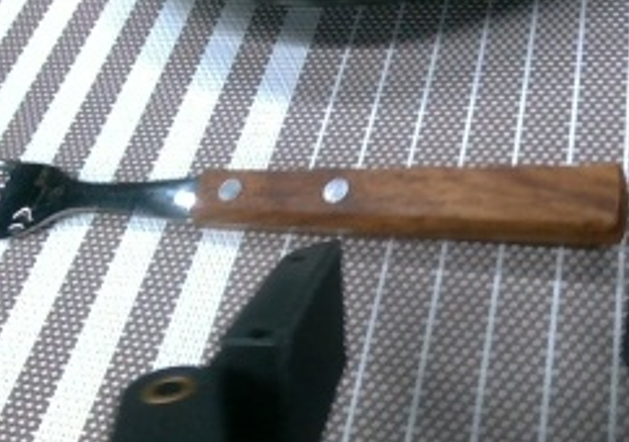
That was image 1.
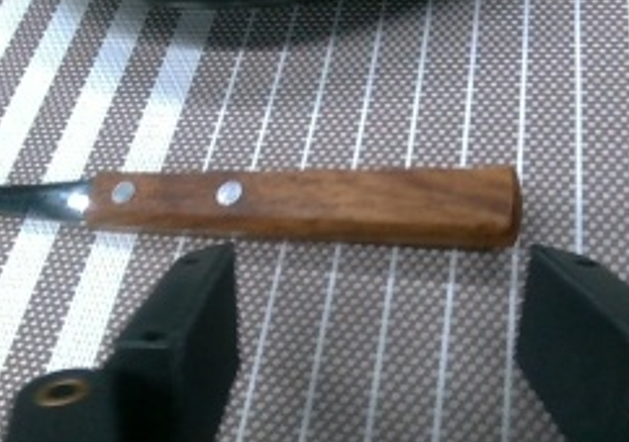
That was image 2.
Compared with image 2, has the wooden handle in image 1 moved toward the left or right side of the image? right
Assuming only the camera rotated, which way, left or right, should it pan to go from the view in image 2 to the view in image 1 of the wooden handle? left
